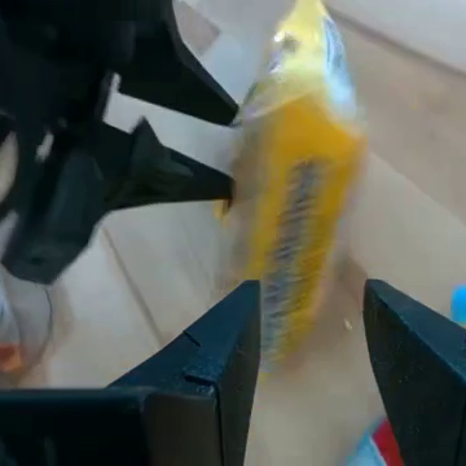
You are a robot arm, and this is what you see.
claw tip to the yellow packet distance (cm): 7.1
